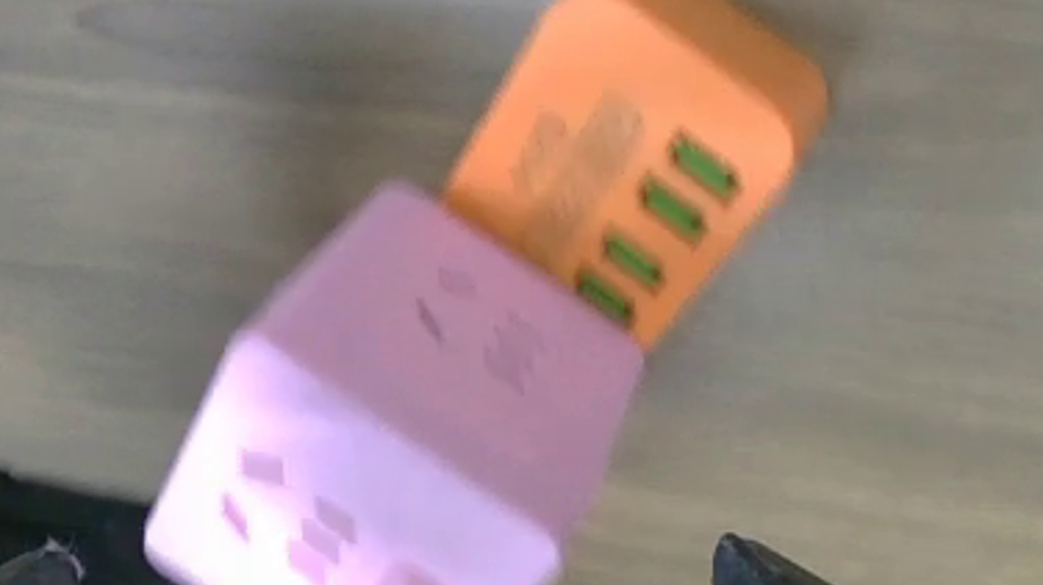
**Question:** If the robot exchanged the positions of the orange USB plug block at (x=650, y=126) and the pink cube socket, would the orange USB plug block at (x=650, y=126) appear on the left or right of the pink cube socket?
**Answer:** left

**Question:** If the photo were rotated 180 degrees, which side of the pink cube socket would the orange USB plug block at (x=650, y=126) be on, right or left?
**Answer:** left

